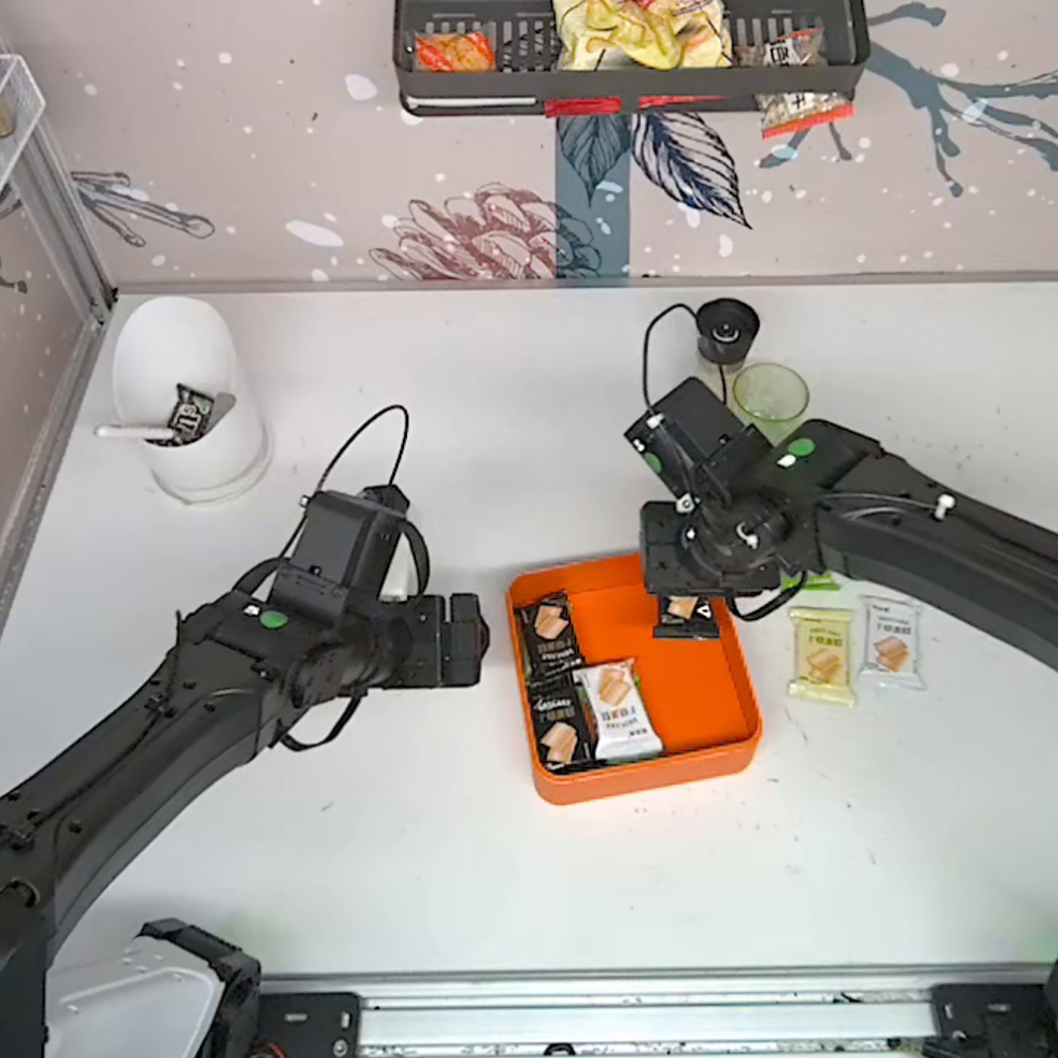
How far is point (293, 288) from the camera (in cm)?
122.6
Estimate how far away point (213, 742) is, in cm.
54.3
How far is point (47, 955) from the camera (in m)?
0.46
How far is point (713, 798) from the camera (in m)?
0.86
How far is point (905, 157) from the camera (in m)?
1.18
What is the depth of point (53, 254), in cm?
119.3
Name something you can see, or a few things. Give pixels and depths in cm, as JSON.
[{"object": "cream yellow cookie packet", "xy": [823, 670], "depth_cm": 91.4}]
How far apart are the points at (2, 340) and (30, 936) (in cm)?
80.3
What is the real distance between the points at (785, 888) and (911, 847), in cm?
10.6
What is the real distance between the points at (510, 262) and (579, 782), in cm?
61.9
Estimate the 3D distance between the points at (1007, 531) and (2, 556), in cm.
94.3
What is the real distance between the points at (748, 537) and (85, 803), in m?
0.37
